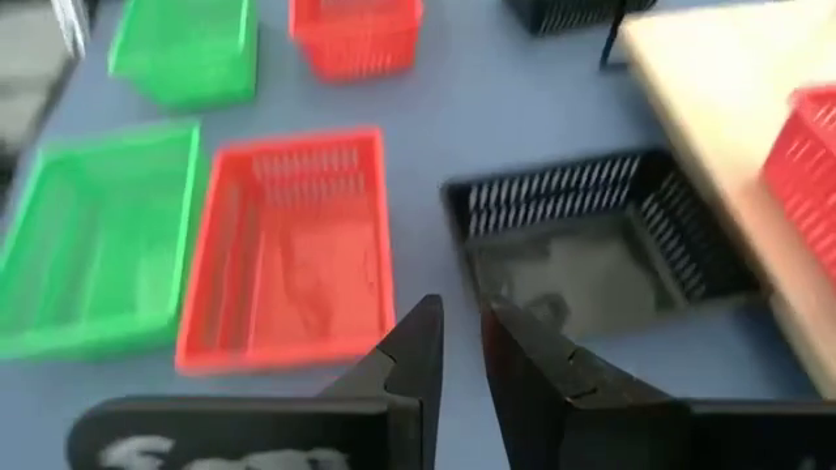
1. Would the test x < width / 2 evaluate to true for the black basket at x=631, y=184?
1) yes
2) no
2) no
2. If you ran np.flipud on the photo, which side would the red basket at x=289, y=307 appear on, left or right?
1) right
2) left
2) left
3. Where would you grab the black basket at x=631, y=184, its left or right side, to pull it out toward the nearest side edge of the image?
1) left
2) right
2) right
